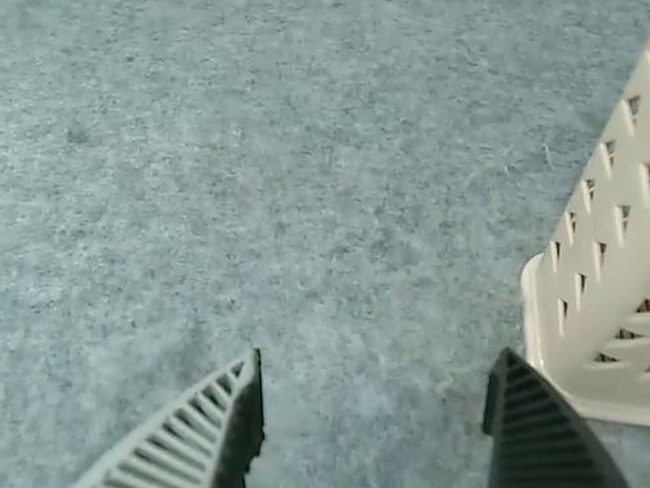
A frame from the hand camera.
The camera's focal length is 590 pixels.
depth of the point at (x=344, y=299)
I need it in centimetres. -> 23.2cm.
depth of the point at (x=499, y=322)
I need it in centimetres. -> 22.7cm.
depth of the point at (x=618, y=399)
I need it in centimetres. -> 19.8cm.
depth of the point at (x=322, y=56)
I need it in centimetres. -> 33.3cm.
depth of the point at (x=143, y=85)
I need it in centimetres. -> 31.2cm.
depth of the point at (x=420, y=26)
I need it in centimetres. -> 35.5cm.
